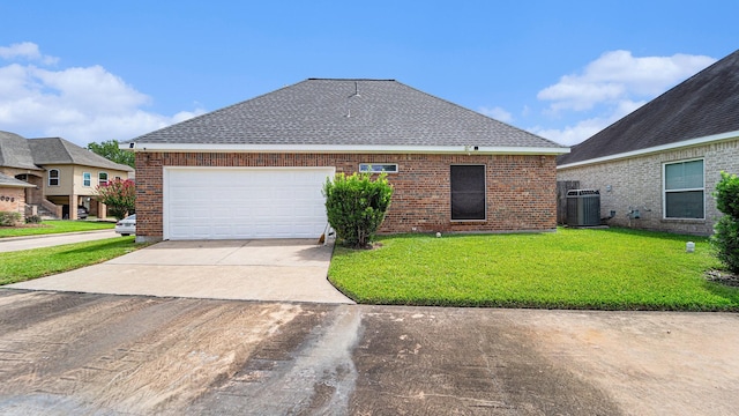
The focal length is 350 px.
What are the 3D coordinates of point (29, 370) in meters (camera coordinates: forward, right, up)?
(3.10, -3.00, -1.43)

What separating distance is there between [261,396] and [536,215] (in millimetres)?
10679

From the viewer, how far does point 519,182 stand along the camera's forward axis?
1123cm

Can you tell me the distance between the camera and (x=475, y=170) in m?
11.2

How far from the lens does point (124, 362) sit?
10.7 ft

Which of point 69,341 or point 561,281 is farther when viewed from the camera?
point 561,281

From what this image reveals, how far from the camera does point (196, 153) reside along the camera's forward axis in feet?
33.5

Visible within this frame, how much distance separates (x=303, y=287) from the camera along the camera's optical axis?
580cm

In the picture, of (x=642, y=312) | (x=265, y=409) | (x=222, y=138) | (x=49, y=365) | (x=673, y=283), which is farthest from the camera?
(x=222, y=138)

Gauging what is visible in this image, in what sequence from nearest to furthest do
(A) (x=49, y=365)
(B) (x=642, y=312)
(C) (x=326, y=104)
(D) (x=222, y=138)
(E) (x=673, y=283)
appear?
(A) (x=49, y=365)
(B) (x=642, y=312)
(E) (x=673, y=283)
(D) (x=222, y=138)
(C) (x=326, y=104)

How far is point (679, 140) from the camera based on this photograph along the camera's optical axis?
11.1 m

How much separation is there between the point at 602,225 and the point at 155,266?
595 inches

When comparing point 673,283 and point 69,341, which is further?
point 673,283

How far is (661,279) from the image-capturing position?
580 cm

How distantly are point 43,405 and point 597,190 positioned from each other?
691 inches

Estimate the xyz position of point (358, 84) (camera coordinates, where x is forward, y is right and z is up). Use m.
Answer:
(15.33, -0.48, 5.37)

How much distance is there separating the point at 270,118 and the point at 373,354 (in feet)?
32.9

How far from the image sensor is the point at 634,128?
14.5 m

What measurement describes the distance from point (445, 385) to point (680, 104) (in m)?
16.2

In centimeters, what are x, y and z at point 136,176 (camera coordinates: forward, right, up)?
(988, -654, 89)

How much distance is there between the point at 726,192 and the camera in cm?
593

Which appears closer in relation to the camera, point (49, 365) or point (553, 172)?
point (49, 365)

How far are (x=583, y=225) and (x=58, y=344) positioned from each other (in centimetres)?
1478
